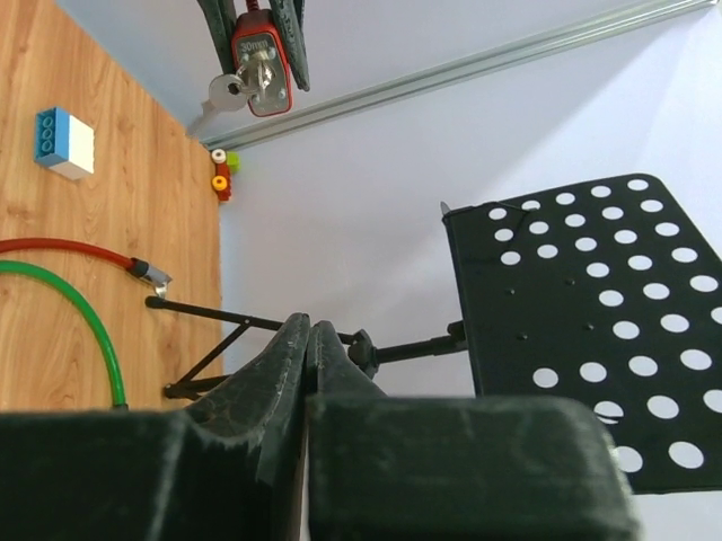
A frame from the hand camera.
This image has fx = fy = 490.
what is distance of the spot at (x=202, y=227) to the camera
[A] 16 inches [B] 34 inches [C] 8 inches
[B] 34 inches
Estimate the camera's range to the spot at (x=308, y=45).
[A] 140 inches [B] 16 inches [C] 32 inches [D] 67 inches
[C] 32 inches
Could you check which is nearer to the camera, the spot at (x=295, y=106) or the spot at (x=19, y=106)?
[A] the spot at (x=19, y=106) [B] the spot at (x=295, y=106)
[A] the spot at (x=19, y=106)
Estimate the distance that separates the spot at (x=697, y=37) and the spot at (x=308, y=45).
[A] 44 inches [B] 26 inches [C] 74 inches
[B] 26 inches
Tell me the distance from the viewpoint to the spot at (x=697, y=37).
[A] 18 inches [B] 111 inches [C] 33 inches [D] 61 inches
[C] 33 inches
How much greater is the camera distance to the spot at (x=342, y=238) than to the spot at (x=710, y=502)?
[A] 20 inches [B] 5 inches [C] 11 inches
[C] 11 inches
